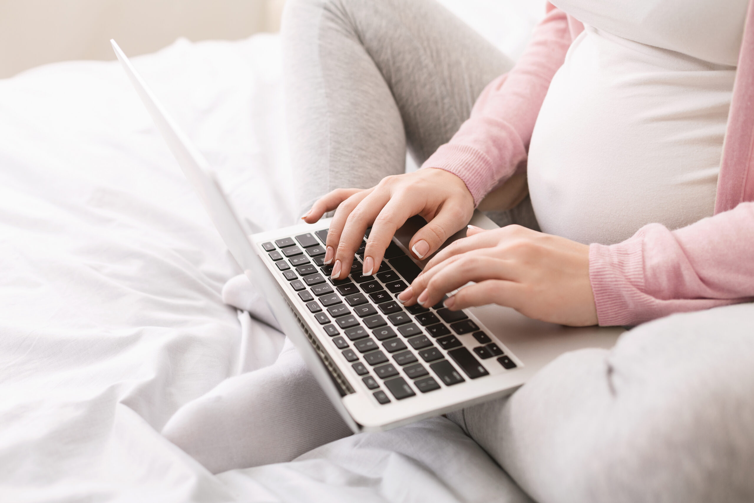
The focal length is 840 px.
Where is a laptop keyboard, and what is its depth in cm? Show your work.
Pixel: (385, 320)
Edge pixels: (263, 243), (473, 379)
Size in pixels = √((473 − 263)² + (379 − 243)²) = 250 px
Physical size ≈ 20.5 cm
Distance from the camera = focal length × physical size ÷ size in pixels = 840 × 20.5 ÷ 250 = 68.9 cm
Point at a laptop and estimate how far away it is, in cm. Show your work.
Pixel: (367, 312)
Edge pixels: (111, 41), (510, 391)
Size in pixels = √((510 − 111)² + (391 − 41)²) = 531 px
Physical size ≈ 42.0 cm
Distance from the camera = focal length × physical size ÷ size in pixels = 840 × 42.0 ÷ 531 = 66.4 cm
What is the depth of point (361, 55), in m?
1.008
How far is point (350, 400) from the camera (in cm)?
61.0
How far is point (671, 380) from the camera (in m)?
0.543
